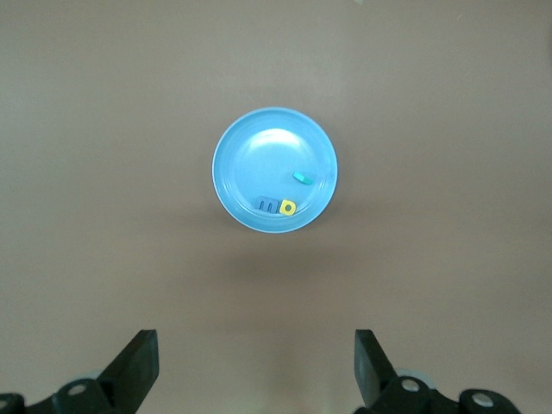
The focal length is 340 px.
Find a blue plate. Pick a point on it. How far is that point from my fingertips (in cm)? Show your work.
Where the fingertips would meet: pixel (257, 337), depth ≈ 16.4 cm
Blue plate: pixel (260, 155), depth ≈ 53.9 cm
Ahead = object depth − fingertip depth = 53.9 − 16.4 = 37.5 cm
Right of the fingertips ≈ -2.0 cm
Down from the fingertips ≈ -15.1 cm
Distance = √(ahead² + right² + down²) = √(37.5² + (-2.0)² + (-15.1)²) = 40.5 cm
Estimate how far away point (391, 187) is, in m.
0.553
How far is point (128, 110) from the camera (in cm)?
53.3
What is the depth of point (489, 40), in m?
0.504
